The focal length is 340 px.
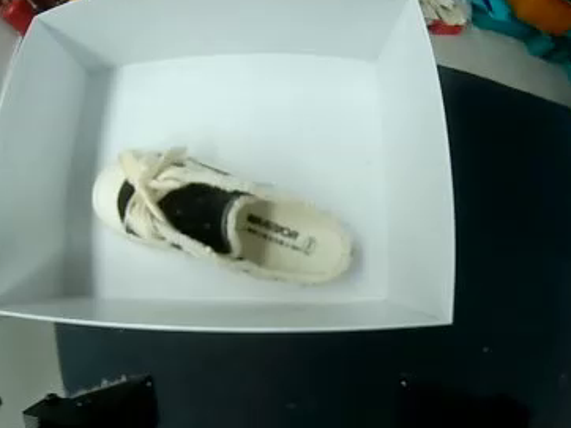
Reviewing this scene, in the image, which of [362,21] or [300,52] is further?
[300,52]

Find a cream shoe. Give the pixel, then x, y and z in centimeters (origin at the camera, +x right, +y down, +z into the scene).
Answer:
(224, 217), at (-4.8, 0.2, 26.4)

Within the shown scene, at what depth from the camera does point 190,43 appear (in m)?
0.346

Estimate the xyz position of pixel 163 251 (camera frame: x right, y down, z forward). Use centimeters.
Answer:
(-12.9, 3.8, 33.5)

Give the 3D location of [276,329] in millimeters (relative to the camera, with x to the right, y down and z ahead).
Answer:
(-5, 70, 195)

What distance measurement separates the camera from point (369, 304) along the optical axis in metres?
0.311

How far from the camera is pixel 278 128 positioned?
359 millimetres

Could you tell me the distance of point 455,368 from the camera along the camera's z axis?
0.331 m

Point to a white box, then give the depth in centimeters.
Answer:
[235, 35], 33.9 centimeters

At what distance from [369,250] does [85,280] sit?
31.9 cm

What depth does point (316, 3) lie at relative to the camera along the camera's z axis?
0.936 ft

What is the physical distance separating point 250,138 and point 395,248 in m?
0.191

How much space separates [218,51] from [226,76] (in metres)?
0.037

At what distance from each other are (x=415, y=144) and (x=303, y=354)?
0.235 meters

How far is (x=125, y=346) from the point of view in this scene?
0.317m

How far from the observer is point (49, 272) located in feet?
0.980

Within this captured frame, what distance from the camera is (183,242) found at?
9.55 inches

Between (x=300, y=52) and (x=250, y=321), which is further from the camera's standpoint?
(x=300, y=52)
